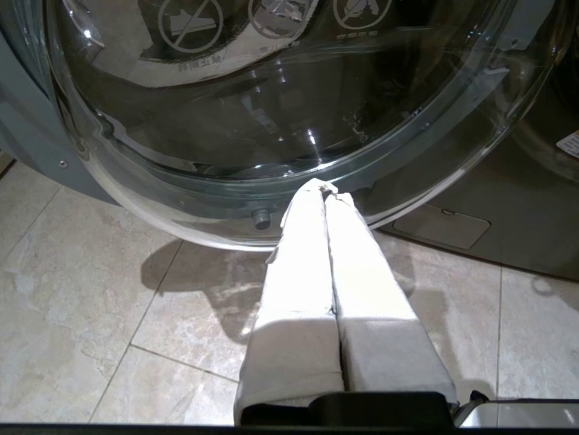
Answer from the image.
Is pixel x=518, y=183 nearer the camera than pixel x=18, y=81 is? no
Estimate depth: pixel x=23, y=277. 30.9 in
how far apart pixel x=26, y=147 and pixel x=518, y=183 25.5 in
Camera-to-pixel x=157, y=242 range? 32.6 in
Depth estimate for pixel x=26, y=147, please. 13.4 in
Quick one: pixel x=550, y=182 nearer the lens than pixel x=237, y=278? yes
what's the real distance pixel x=18, y=81 to pixel x=23, y=277 25.3 in
